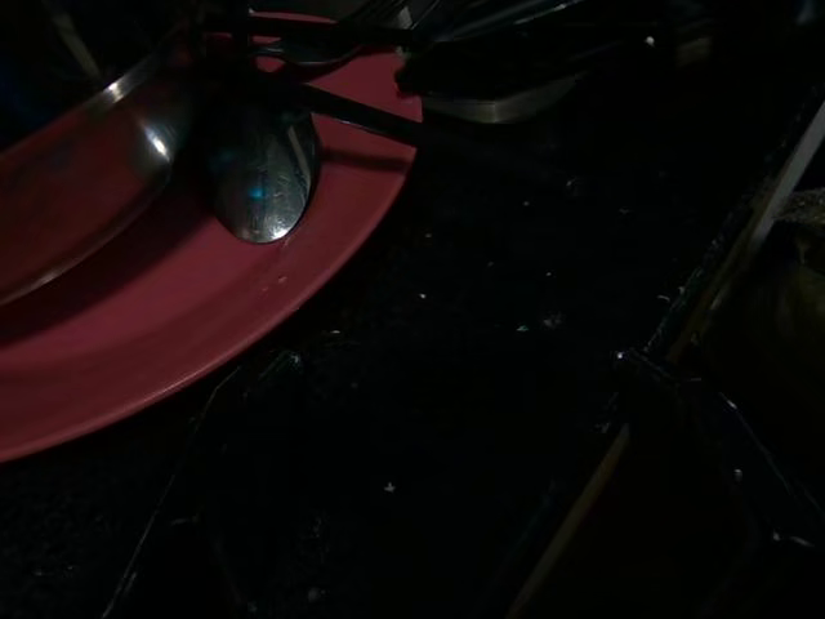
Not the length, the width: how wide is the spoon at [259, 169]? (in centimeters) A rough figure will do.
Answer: 4
